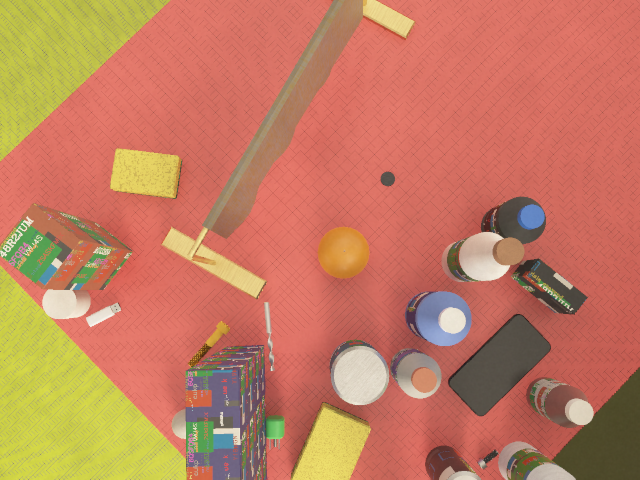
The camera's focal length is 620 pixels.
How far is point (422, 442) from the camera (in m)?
0.883
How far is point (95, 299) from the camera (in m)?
0.900
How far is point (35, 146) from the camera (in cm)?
91.8
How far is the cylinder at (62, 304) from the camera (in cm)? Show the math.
Actual span ≈ 6.1 cm
Edge pixels: (43, 304), (89, 304)
Apparent span = 89 − 43 = 46 px
Distance from the camera = focal length × actual span / apparent span = 620 × 6.1 / 46 = 82.2 cm
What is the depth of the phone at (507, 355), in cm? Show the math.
Actual span ≈ 14.6 cm
Edge pixels: (462, 400), (535, 329)
Apparent span = √((535 − 462)² + (400 − 329)²) = 102 px
Distance from the camera = focal length × actual span / apparent span = 620 × 14.6 / 102 = 88.7 cm
